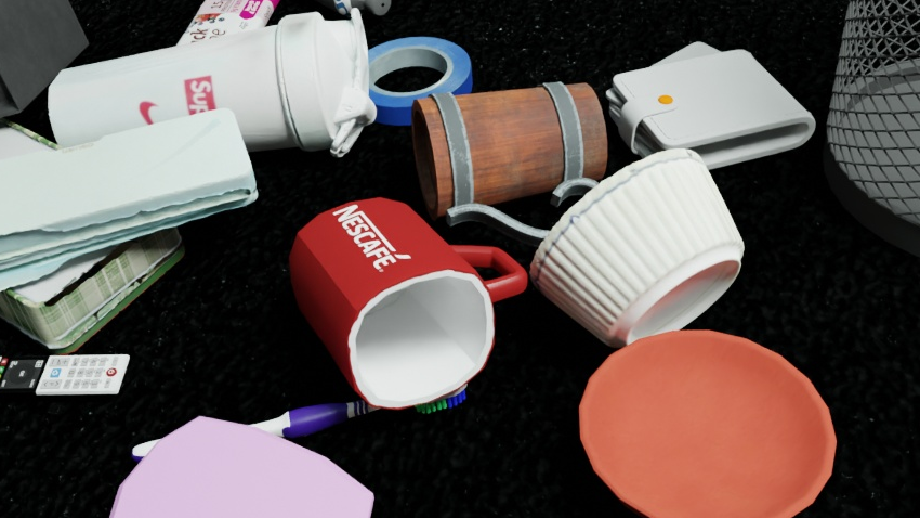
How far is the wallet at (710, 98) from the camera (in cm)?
69.1
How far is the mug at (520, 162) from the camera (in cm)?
63.6
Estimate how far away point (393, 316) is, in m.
0.511
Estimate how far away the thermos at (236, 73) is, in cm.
70.6
